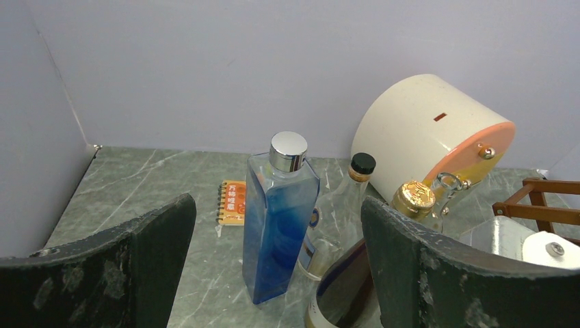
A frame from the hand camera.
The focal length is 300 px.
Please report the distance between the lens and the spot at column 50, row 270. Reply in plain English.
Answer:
Looks like 5 cm.
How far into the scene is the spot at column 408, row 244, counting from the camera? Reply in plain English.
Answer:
About 9 cm.
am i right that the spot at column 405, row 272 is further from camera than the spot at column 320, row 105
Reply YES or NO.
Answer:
NO.
